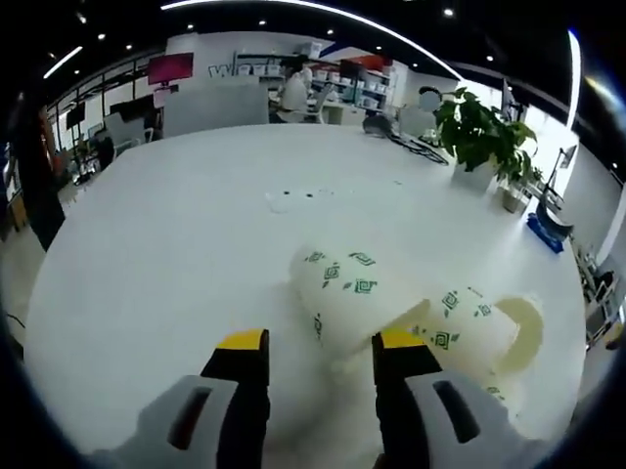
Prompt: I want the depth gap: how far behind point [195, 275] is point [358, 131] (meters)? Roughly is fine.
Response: Roughly 0.65 m.

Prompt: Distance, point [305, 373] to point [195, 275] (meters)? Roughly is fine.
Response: Roughly 0.13 m in a straight line.

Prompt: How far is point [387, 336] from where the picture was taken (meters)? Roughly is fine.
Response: 0.09 m from the camera.

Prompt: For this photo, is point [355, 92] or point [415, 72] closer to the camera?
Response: Point [355, 92], I think.

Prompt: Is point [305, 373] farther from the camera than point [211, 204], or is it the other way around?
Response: It would be point [211, 204].

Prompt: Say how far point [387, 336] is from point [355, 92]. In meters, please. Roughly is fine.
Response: Roughly 4.53 m in a straight line.

